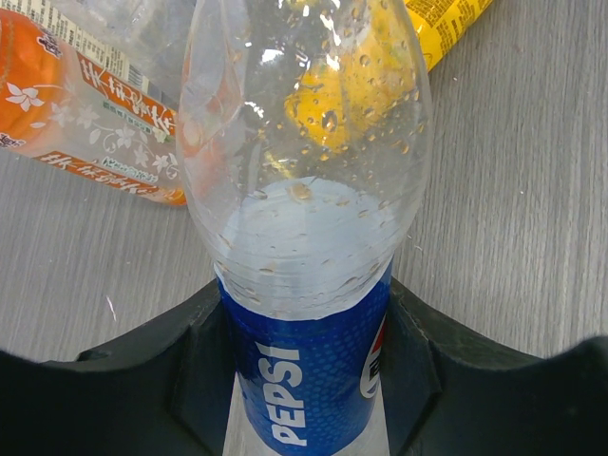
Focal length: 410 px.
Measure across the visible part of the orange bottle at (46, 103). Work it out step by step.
Actual size ≈ 6.3 cm
Edges: (27, 156), (68, 46)
Apparent size = √((68 - 27)² + (156 - 46)²) = 117 px
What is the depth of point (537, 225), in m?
0.252
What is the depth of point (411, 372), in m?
0.086
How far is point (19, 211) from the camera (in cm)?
42.7
